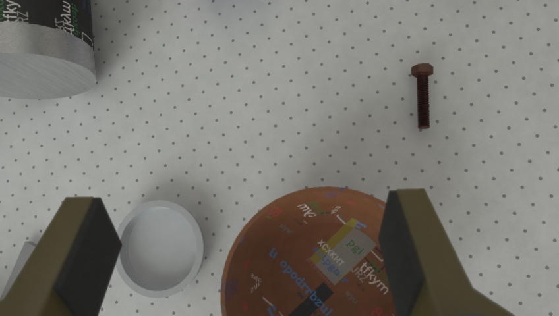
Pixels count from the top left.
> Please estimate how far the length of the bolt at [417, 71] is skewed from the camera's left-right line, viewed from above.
89 degrees
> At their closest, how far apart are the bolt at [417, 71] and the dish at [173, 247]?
0.124m
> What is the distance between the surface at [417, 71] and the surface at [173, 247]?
0.158m
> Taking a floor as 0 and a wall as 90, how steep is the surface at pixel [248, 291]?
60 degrees
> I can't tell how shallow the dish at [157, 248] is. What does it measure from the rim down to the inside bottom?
0.007m
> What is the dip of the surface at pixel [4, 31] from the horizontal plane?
23 degrees
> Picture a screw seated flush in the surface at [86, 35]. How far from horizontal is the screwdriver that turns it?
8 degrees
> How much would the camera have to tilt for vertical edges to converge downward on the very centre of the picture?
12 degrees
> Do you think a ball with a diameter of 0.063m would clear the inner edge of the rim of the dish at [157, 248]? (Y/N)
N
